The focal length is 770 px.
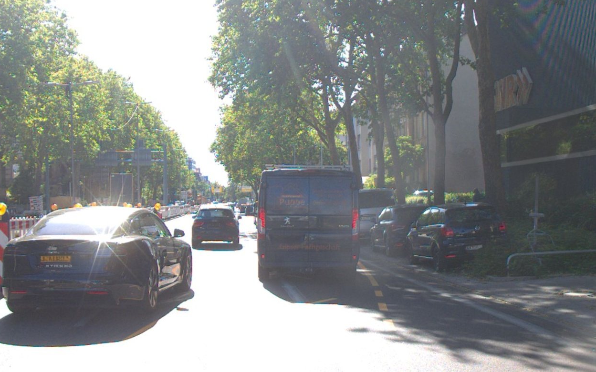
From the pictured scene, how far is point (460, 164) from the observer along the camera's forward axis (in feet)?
204

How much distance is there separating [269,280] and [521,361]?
829 centimetres

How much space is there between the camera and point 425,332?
365 inches

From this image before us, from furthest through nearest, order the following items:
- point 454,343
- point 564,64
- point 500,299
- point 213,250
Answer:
point 564,64
point 213,250
point 500,299
point 454,343

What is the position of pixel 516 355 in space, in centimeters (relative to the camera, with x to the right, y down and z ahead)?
(222, 165, 787)

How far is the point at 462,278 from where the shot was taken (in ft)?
51.1

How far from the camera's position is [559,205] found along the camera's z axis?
27.8 m

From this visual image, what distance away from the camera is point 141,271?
9689mm

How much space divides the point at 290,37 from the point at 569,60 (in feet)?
39.7

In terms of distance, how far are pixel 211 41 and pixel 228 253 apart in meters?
29.2

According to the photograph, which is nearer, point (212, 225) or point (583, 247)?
point (583, 247)

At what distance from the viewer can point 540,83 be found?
36.4m

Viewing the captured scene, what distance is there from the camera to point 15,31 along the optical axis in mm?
46593

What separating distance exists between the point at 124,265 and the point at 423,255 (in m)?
10.6

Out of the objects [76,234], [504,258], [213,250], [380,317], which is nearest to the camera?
[76,234]

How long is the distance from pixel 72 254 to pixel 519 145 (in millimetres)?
11353

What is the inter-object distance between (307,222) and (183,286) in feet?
9.40

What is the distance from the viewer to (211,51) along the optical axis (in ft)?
167

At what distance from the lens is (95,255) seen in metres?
9.56

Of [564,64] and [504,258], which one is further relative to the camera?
[564,64]

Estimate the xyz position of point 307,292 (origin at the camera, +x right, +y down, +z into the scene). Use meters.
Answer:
(0.16, 1.78, 13.50)

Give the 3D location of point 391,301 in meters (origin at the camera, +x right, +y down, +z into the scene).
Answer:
(1.47, 1.74, 12.13)
